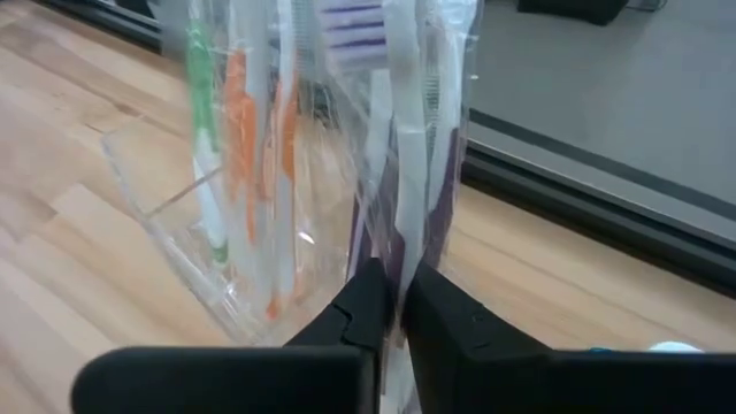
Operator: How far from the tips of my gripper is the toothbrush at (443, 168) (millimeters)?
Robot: 36
